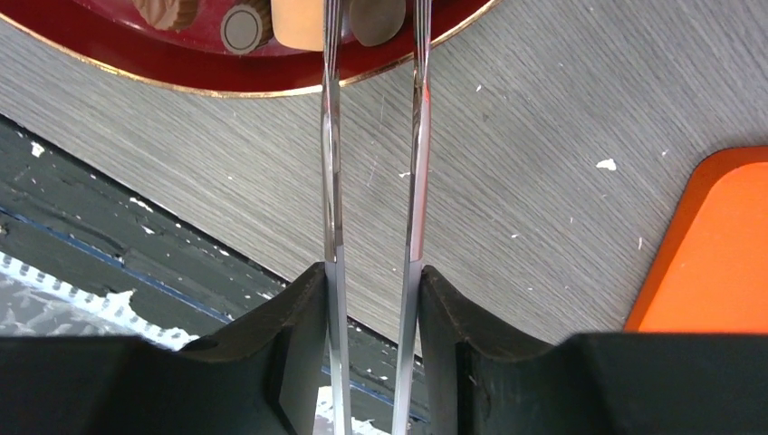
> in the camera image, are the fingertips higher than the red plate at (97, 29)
No.
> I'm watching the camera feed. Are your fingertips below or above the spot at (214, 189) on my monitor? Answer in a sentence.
In the image, the fingertips are below the spot at (214, 189).
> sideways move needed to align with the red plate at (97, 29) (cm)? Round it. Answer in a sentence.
The horizontal offset in the image from the tool tip to the red plate at (97, 29) is 12 centimeters left.
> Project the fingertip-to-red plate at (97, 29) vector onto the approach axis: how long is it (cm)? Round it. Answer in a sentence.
The forward offset of the red plate at (97, 29) from the gripper's fingertips along the gripper's axis is 9 centimeters.
